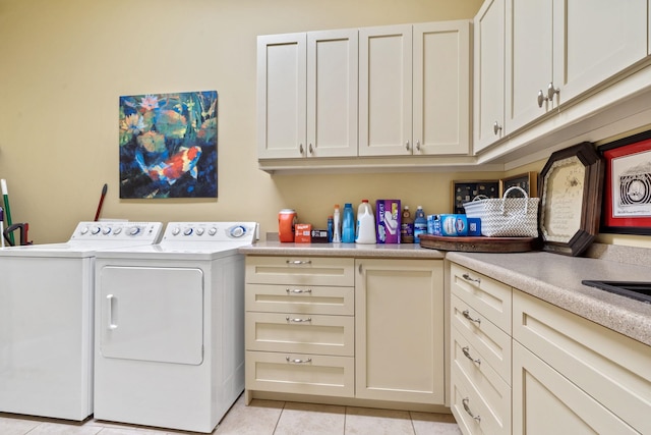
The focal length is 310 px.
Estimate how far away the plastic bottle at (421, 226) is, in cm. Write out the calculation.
Endpoints: (418, 205), (418, 243)
Real span ≈ 25.5 cm
Span in pixels = 243 − 205 = 38 px
Distance = focal length × real span / span in pixels = 310 × 25.5 / 38 = 208.0 cm
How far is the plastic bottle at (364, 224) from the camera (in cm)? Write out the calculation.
Endpoints: (365, 199), (365, 244)
Real span ≈ 30.0 cm
Span in pixels = 244 − 199 = 45 px
Distance = focal length × real span / span in pixels = 310 × 30.0 / 45 = 206.7 cm
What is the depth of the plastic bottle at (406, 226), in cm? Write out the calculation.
Endpoints: (407, 205), (407, 243)
Real span ≈ 25.9 cm
Span in pixels = 243 − 205 = 38 px
Distance = focal length × real span / span in pixels = 310 × 25.9 / 38 = 211.3 cm
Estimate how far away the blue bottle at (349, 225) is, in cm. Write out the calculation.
Endpoints: (348, 202), (348, 243)
Real span ≈ 28.1 cm
Span in pixels = 243 − 202 = 41 px
Distance = focal length × real span / span in pixels = 310 × 28.1 / 41 = 212.5 cm
